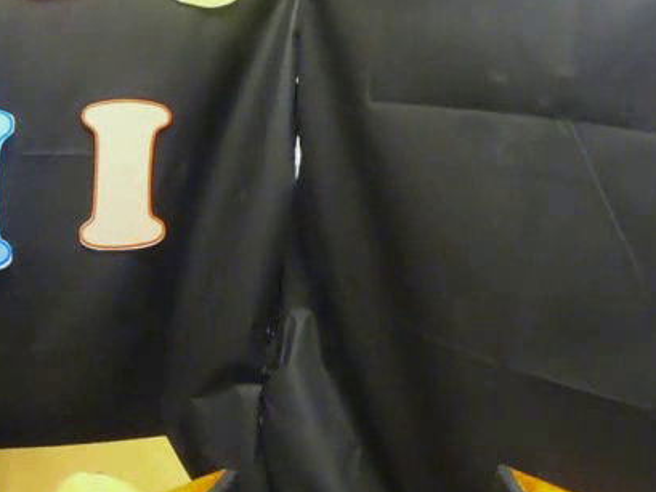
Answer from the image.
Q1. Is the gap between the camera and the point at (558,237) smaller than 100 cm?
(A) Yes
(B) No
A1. A

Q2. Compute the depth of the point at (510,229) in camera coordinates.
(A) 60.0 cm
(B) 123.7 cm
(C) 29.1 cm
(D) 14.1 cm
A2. A

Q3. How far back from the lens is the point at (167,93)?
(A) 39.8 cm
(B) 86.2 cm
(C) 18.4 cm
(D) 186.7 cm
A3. B

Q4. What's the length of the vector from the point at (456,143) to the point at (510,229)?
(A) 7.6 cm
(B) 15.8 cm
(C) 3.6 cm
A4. B

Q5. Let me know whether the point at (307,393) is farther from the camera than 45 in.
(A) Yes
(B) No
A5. B

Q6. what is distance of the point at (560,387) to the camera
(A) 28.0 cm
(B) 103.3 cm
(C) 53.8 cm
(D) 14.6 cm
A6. C

